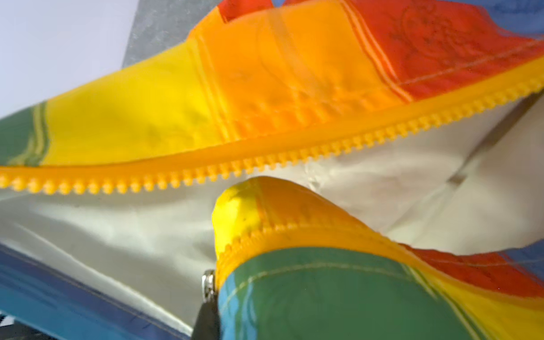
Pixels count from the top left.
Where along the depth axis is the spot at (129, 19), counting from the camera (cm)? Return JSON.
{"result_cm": 60.9}
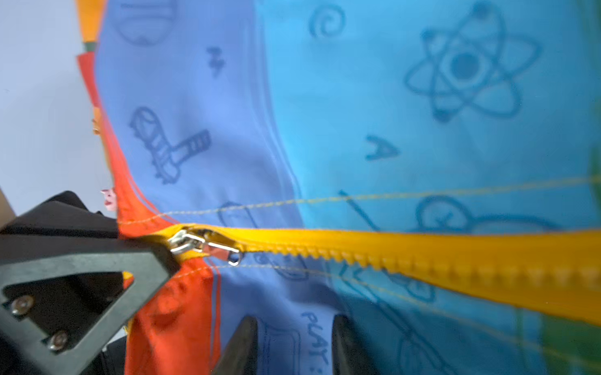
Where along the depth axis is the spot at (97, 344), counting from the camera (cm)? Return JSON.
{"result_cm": 11.6}
